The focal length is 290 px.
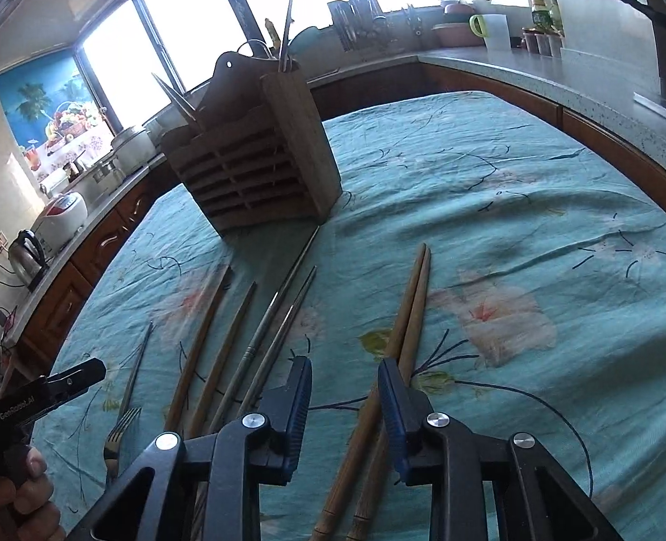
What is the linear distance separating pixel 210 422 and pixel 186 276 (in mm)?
180

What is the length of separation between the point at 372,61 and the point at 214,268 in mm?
1351

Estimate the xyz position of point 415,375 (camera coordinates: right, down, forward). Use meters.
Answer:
(0.039, 0.050, 0.130)

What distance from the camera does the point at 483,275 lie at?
0.16 meters

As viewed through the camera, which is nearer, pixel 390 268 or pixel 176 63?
pixel 390 268

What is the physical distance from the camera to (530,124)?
286 mm

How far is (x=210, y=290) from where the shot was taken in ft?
0.81

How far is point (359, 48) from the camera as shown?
1.21 metres

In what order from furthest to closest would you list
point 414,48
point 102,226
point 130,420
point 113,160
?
point 113,160 > point 414,48 > point 102,226 > point 130,420

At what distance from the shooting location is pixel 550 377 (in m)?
0.10

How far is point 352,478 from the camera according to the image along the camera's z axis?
0.10 metres

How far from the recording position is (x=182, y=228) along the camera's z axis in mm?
400

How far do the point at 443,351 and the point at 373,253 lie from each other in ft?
0.30

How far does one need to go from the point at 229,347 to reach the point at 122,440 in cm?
12.5

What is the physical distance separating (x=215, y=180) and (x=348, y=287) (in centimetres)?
17.4

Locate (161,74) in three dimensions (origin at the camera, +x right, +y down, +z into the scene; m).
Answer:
(-1.242, -1.439, 1.499)

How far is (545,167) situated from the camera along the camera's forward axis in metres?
0.21

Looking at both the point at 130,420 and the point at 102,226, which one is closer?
the point at 130,420

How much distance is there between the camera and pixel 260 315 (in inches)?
7.83

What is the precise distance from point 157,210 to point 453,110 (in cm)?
61.4

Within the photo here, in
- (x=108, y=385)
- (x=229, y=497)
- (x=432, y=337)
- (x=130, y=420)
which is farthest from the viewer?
(x=108, y=385)

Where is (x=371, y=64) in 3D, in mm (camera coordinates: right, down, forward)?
(148, -850, 983)

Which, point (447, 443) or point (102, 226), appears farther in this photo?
point (102, 226)
